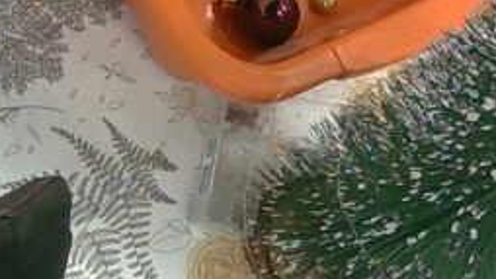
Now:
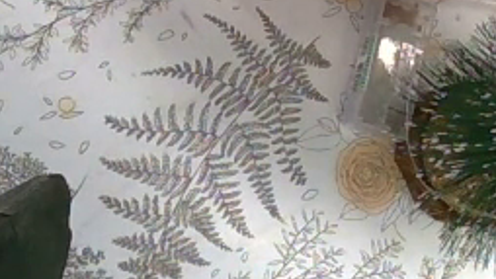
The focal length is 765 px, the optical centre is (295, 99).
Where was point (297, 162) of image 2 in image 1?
[149, 265]
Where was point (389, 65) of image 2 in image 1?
[232, 165]
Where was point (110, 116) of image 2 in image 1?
out of view
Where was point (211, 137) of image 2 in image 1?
hidden
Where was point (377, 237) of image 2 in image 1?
out of view
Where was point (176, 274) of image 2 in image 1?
out of view
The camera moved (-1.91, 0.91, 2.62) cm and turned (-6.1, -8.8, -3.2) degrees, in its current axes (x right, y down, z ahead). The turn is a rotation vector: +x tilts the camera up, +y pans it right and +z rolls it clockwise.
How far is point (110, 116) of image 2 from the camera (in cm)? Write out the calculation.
In image 1: out of view, so can't triangulate
Depth by eye ≈ 36.4 cm
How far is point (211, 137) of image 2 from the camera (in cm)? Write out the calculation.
In image 1: hidden, so can't triangulate
Depth by eye ≈ 38.0 cm
